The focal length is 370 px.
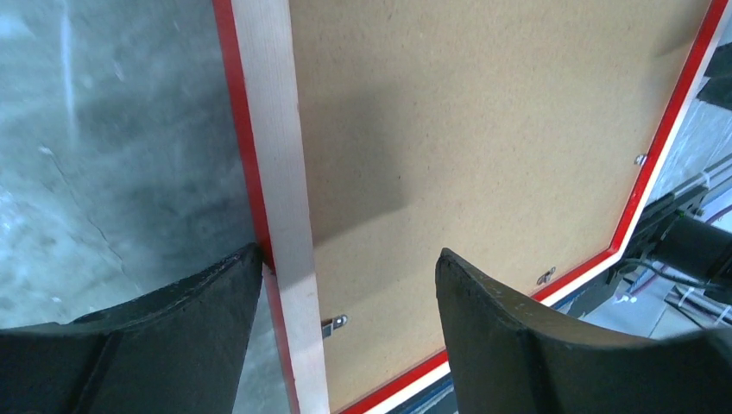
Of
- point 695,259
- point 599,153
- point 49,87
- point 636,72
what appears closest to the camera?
point 49,87

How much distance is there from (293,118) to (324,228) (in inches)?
2.12

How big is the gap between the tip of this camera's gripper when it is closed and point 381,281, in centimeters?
5.3

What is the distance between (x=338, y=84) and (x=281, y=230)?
57 millimetres

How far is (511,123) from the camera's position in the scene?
0.20 m

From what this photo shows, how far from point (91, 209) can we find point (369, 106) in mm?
99

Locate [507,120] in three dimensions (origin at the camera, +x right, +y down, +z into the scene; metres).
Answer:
(0.074, -0.046, 0.192)

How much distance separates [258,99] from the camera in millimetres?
114

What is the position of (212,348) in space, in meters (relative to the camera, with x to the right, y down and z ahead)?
(-0.041, 0.037, 0.099)

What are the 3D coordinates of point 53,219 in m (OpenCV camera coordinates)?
(-0.092, 0.003, 0.109)

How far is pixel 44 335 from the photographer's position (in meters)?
0.05

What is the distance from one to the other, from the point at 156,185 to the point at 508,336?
112 millimetres

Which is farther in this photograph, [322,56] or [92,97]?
[322,56]

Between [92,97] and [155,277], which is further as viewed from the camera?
[155,277]

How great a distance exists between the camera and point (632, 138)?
0.28m

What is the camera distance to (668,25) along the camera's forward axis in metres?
0.23

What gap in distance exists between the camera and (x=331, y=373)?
20.6cm

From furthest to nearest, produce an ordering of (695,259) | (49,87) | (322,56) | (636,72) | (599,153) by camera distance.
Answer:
(695,259)
(599,153)
(636,72)
(322,56)
(49,87)

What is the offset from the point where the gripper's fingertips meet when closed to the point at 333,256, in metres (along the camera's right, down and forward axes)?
(-0.008, 0.004, 0.020)

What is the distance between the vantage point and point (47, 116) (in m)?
0.10

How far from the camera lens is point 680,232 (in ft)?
1.37

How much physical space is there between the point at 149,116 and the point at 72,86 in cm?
1.9

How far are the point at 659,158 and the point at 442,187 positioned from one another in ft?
0.79

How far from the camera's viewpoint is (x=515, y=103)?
0.19 m

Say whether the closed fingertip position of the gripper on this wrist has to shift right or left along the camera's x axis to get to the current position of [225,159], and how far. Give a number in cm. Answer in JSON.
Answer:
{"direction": "left", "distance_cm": 4.2}

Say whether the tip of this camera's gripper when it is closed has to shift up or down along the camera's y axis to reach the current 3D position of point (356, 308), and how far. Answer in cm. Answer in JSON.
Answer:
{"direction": "down", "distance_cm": 3.4}

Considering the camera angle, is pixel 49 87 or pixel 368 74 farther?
pixel 368 74
